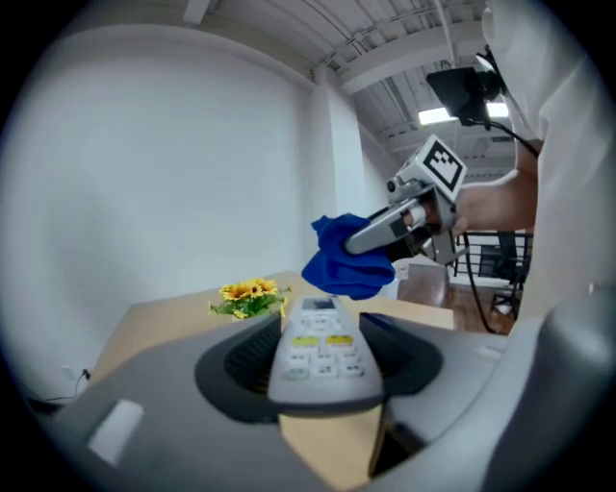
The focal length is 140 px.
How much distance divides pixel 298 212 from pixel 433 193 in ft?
3.558

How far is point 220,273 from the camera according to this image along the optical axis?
2.497 feet

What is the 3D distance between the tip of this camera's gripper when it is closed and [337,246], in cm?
9.0

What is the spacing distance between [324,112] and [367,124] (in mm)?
1827

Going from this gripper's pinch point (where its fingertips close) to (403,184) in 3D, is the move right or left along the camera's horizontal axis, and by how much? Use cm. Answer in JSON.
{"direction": "right", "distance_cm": 12.1}

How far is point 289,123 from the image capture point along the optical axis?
1.054 meters

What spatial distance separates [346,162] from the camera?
1246 millimetres

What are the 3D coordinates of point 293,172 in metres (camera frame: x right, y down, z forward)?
(-0.171, -0.594, 1.114)

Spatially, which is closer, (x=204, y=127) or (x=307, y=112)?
(x=204, y=127)

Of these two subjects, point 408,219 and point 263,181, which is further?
point 263,181

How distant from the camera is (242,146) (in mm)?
811

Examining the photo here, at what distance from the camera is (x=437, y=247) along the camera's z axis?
162 mm

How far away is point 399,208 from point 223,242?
2.911ft

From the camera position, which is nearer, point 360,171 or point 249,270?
point 249,270

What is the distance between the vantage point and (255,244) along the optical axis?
0.914 m

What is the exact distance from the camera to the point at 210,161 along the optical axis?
2.267 feet

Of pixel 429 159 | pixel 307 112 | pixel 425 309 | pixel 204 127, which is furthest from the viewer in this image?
pixel 307 112

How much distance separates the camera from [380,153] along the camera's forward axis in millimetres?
2598

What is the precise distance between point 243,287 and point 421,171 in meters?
0.452

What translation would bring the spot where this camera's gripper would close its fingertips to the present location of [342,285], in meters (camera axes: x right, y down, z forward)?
(0.028, 0.000, 0.071)

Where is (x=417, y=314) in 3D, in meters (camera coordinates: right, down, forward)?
(0.378, 0.258, 0.436)

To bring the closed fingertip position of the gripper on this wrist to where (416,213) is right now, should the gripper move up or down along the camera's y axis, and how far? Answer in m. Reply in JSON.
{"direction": "up", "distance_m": 0.090}

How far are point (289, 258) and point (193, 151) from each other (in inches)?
37.75

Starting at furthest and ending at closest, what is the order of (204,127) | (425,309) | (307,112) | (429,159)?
(307,112) > (204,127) > (425,309) > (429,159)

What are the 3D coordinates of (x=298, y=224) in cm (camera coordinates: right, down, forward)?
(-12.3, -16.5, 117.1)

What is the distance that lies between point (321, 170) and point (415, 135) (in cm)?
291.4

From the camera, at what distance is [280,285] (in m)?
0.794
